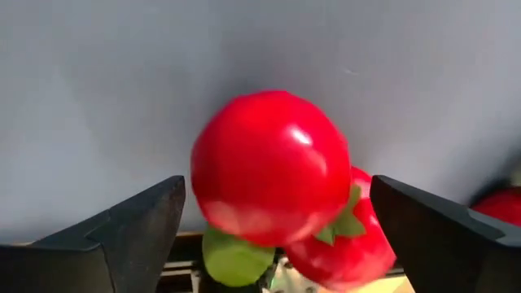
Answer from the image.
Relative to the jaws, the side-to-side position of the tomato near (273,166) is 6 millimetres to the left.
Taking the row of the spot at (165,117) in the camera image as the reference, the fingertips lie below it.
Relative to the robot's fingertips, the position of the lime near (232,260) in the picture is lower.
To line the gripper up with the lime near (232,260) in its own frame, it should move 28 millimetres to the left and 69 millimetres down.
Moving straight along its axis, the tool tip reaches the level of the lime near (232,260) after 34 millimetres.
